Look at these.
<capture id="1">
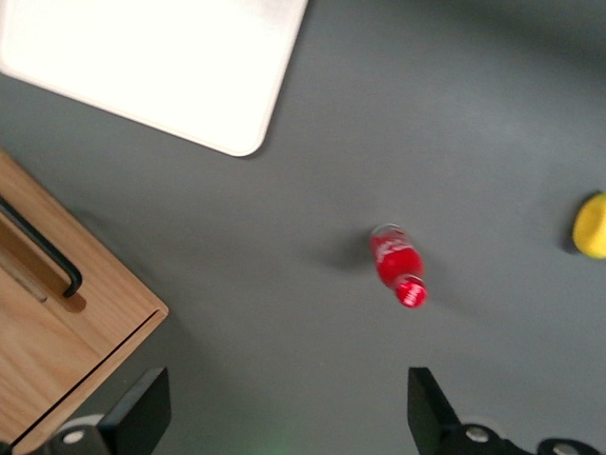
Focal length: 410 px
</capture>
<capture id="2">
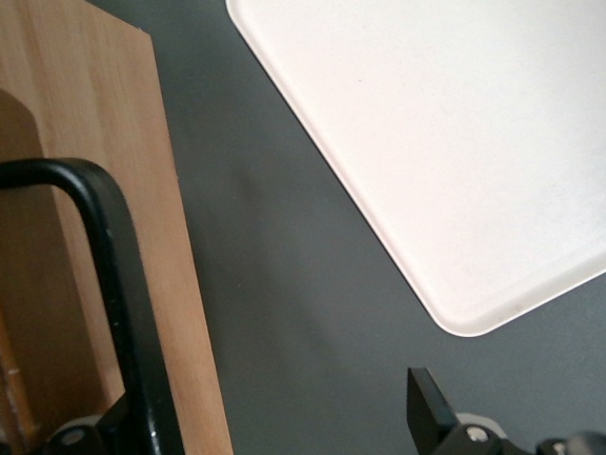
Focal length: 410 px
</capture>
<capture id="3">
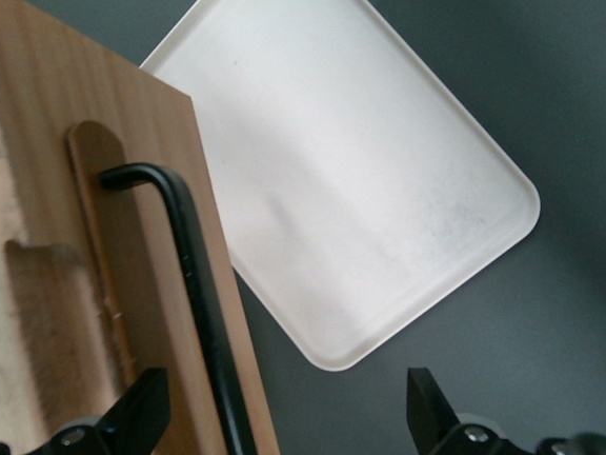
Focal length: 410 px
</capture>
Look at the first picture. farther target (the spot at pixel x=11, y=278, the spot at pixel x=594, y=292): The spot at pixel x=594, y=292
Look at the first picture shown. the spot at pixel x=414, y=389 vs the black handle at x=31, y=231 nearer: The spot at pixel x=414, y=389
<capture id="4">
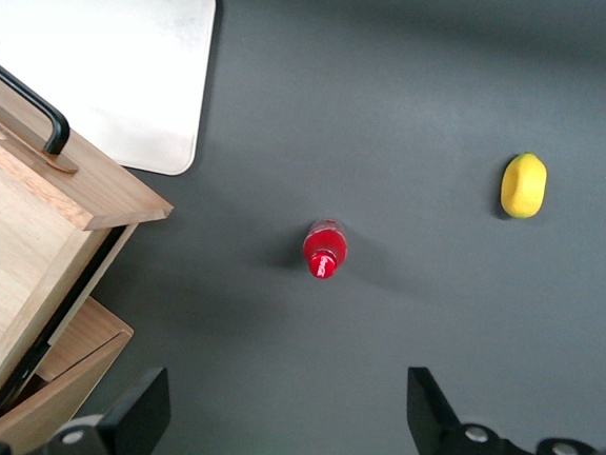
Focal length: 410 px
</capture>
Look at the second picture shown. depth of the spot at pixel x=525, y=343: 36.3 centimeters
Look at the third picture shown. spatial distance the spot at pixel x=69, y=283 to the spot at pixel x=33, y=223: 2.5 centimeters
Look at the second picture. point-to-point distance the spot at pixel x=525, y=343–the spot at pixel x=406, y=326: 10.7 centimeters
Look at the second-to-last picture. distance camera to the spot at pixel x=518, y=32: 35.2 centimeters
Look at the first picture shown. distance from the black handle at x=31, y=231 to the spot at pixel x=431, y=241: 49.9 centimeters
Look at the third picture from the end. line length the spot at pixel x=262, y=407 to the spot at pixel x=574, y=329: 31.4 centimeters
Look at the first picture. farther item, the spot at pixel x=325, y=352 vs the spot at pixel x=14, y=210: The spot at pixel x=325, y=352
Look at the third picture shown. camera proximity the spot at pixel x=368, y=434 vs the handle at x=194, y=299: The handle at x=194, y=299
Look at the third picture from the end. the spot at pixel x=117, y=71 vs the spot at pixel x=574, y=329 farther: The spot at pixel x=574, y=329
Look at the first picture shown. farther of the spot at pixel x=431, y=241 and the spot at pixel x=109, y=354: The spot at pixel x=431, y=241
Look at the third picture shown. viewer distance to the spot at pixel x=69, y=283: 14.4 centimeters
